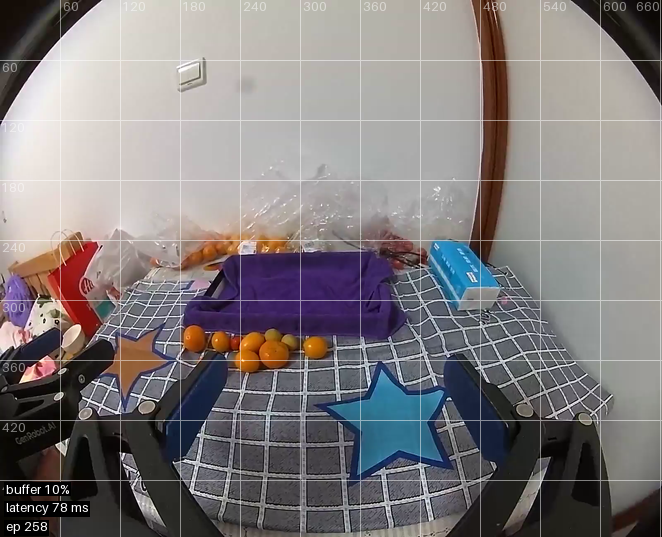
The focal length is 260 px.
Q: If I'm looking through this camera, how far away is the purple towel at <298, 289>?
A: 19in
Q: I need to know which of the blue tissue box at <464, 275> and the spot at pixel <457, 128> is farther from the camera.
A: The spot at pixel <457, 128>
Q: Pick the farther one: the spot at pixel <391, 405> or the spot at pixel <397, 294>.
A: The spot at pixel <397, 294>
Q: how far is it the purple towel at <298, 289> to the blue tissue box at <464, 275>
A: 12in
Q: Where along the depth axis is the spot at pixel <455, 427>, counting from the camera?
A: 10in
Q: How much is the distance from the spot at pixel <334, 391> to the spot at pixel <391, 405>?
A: 3in
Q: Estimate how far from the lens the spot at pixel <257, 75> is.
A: 18in
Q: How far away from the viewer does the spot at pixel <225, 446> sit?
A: 9in
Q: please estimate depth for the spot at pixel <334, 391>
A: 12in
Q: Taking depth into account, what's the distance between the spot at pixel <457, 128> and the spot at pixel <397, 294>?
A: 19in
